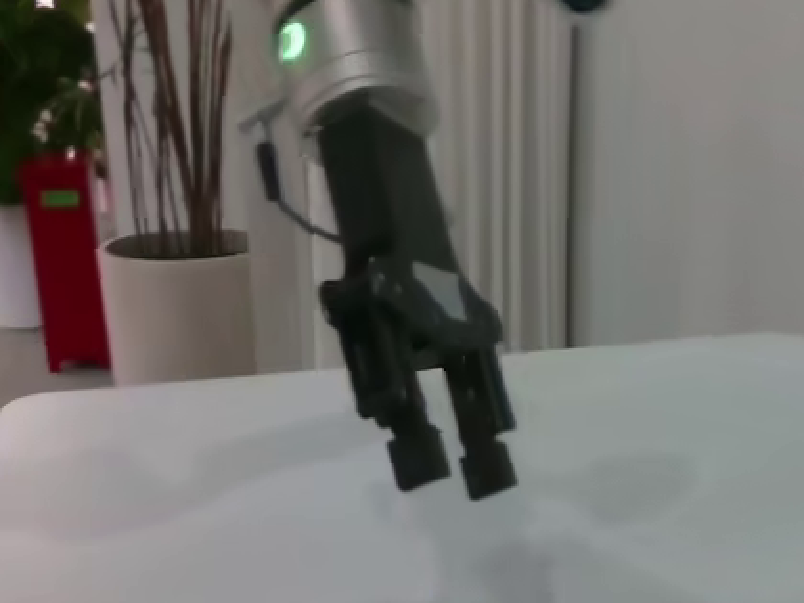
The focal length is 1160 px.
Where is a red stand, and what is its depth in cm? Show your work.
Pixel: (56, 182)
Endpoints: (54, 155), (77, 360)
Size in pixels = sqrt((77 - 54)^2 + (360 - 155)^2) = 206 px
Physical size: about 54.0 cm
Distance from the camera = focal length * physical size / size in pixels = 1160 * 54.0 / 206 = 304.1 cm
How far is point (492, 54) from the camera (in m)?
1.535
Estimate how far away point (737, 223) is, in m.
1.075
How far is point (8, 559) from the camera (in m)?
0.565
